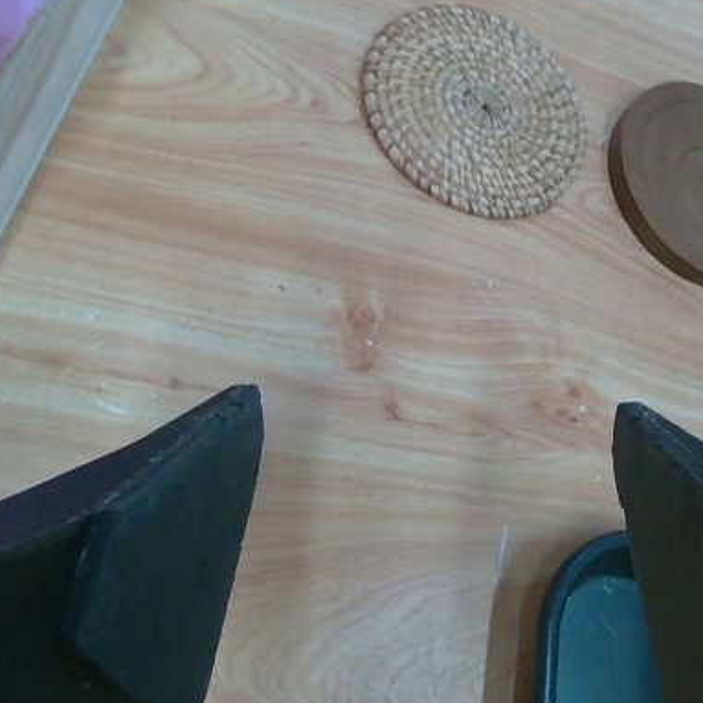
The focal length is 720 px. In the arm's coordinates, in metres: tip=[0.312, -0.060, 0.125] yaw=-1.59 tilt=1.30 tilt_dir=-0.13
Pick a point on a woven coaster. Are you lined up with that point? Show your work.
Woven coaster: pixel (474, 111)
Where the gripper would land if lowered vertically: (324, 496)
Error right in the image ≈ 0.051 m
Error up in the image ≈ 0.170 m
Image right, in the arm's axes = (cos(yaw), sin(yaw)) = (cos(-1.59), sin(-1.59)) = (-0.019, -1.000)
Image up, in the arm's axes = (-sin(yaw), cos(yaw)) = (1.000, -0.019)
Move = error right × image right + error up × image up = 0.051 × (-0.019, -1.000) + 0.170 × (1.000, -0.019) = (0.169, -0.054) m
Goal = tip + move = (0.312, -0.060) + (0.169, -0.054) = (0.481, -0.114) m
Distance to move = √(0.169² + (-0.054)²) = 0.177 m
Lined up (within 0.02 m)? 0.177 ≥ 0.02, so no
